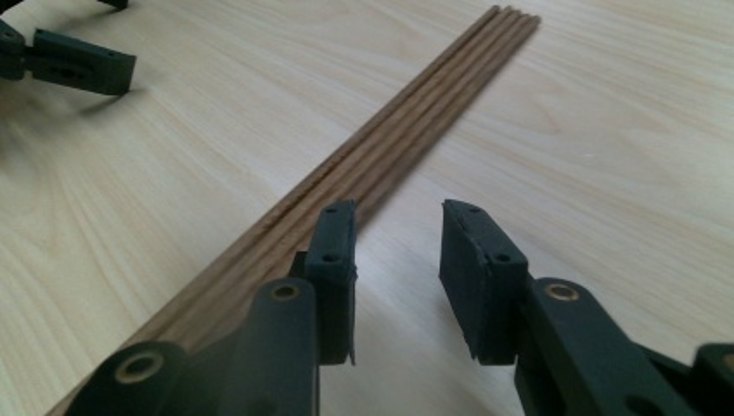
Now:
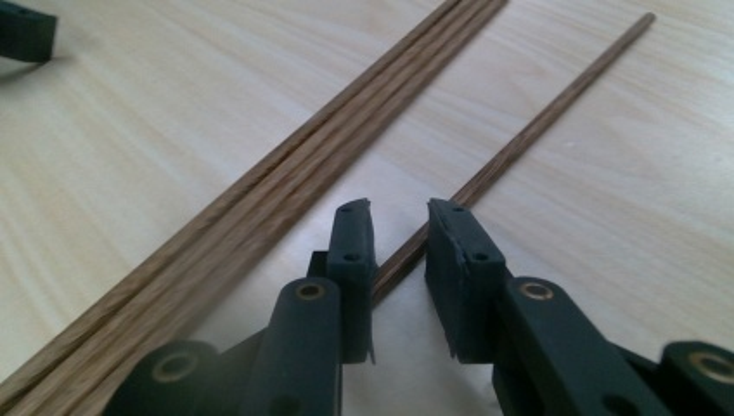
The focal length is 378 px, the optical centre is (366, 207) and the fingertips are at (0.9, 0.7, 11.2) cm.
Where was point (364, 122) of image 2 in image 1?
[398, 139]
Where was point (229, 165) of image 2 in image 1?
[280, 180]
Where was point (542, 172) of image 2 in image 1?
[561, 181]
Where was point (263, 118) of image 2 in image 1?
[308, 138]
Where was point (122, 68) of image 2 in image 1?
[184, 98]
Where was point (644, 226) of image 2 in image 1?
[660, 229]
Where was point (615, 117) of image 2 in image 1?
[631, 129]
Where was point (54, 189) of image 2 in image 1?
[133, 203]
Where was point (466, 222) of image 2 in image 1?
[484, 223]
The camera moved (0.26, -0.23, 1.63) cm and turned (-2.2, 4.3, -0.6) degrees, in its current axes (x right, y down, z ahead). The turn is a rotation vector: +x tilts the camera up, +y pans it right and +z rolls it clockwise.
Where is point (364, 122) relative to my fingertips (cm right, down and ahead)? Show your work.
In image 1: (398, 139)
Lens distortion: small
With the camera's turn undone = (398, 139) rotated by (2.2, -4.3, 0.6) degrees = (370, 124)
Shift in x = 370 - 364 = 6 px, too small to triangulate
Estimated depth ≈ 13.8 cm
Right of the camera = (x - centre x) · depth / focal length = (364 - 366) · 13.8 / 378 = -0.1 cm
Down from the camera = (y - centre y) · depth / focal length = (122 - 207) · 13.8 / 378 = -3.1 cm
From the fingertips = (right, down, depth) - fingertips = (-0.1, -3.1, 13.8) - (0.9, 0.7, 11.2) = (-1.0, -3.8, 2.6) cm
Between the fingers? no
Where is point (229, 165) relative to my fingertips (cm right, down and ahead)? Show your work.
In image 1: (280, 180)
Lens distortion: small
With the camera's turn undone = (280, 180) rotated by (2.2, -4.3, 0.6) degrees = (250, 164)
Shift in x = 250 - 229 = 21 px
Pixels from centre = 250 - 366 = -116 px
Depth = (focal length · move right - pixels from centre · move ahead) / shift = (378 · 0.26 - (-116) · 1.63) / 21 = (98.28 - (-189.08)) / 21 = 287.36 / 21 = 13.7 cm
Right of the camera = (x - centre x) · depth / focal length = (229 - 366) · 13.7 / 378 = -5.0 cm
Down from the camera = (y - centre y) · depth / focal length = (165 - 207) · 13.7 / 378 = -1.5 cm
From the fingertips = (right, down, depth) - fingertips = (-5.0, -1.5, 13.7) - (0.9, 0.7, 11.2) = (-5.9, -2.2, 2.5) cm
Between the fingers? no
